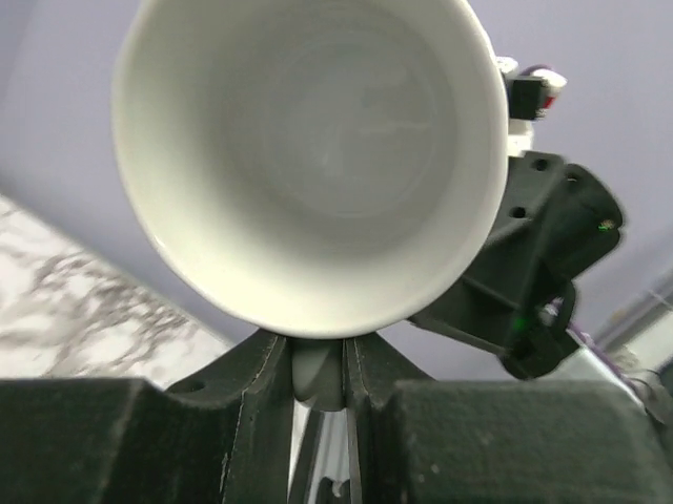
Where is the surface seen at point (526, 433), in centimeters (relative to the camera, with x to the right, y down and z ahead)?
(1.4, 1.3, 3.1)

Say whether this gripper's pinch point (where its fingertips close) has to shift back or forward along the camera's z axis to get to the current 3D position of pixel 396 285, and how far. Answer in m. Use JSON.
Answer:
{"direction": "back", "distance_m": 0.041}

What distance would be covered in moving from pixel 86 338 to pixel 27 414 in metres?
0.65

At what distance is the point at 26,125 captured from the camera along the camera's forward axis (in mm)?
681

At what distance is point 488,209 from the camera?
91mm

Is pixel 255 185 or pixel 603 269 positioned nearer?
pixel 255 185

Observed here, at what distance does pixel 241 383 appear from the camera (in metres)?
0.08

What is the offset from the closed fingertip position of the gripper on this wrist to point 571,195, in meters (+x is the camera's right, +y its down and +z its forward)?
(0.157, -0.059, 0.116)

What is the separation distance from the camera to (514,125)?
0.23m

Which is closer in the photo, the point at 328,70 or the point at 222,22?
the point at 222,22

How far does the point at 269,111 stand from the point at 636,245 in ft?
2.34

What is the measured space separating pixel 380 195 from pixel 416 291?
49 mm

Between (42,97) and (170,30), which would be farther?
(42,97)

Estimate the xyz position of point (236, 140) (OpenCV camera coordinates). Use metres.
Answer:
(-0.033, -0.038, 0.133)

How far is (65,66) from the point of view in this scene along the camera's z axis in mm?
635

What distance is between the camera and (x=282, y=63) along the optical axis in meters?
0.13

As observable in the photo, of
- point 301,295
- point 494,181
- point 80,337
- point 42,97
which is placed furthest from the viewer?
point 42,97

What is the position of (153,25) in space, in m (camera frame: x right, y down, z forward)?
(-0.043, -0.053, 0.094)

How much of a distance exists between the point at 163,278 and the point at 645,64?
0.83m

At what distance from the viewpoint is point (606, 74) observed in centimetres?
55.5

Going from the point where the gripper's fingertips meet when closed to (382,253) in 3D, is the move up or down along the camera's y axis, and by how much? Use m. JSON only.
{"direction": "up", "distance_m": 0.020}

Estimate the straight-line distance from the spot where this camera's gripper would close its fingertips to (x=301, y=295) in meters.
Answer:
0.03

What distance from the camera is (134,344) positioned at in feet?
2.04

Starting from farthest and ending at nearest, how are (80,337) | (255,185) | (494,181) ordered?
(80,337) → (255,185) → (494,181)

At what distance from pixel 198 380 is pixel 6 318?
616mm

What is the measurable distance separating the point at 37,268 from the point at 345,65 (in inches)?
26.60

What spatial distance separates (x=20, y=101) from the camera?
66.5cm
